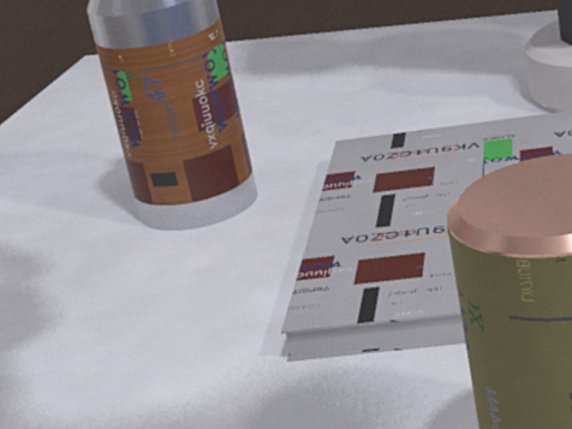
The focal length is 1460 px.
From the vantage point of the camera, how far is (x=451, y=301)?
0.620 m

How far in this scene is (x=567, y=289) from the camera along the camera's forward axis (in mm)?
438

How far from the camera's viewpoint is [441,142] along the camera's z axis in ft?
2.611

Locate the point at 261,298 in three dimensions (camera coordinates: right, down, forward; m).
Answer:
(-0.012, 0.040, 0.693)

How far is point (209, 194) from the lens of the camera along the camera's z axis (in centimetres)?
78.3

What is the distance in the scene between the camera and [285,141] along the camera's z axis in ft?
2.920

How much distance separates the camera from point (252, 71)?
1.037 m

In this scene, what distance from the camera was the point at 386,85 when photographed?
952 mm

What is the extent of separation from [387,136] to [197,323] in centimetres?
19.6

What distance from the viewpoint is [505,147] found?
772mm

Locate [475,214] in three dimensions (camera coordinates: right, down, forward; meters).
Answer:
(0.060, 0.000, 0.462)

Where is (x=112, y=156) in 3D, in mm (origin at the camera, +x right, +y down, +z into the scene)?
(-109, -36, 924)

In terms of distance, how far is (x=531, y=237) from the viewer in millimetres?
439

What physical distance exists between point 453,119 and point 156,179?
0.195 meters
